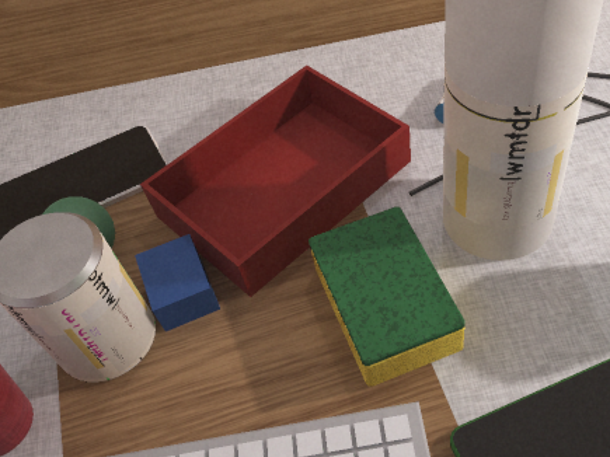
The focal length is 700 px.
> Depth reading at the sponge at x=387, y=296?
47.4cm or so.
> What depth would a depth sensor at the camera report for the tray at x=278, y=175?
Its depth is about 60.8cm.
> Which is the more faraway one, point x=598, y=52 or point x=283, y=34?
Point x=283, y=34 is farther.
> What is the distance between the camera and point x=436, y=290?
Somewhere near 47.0cm.
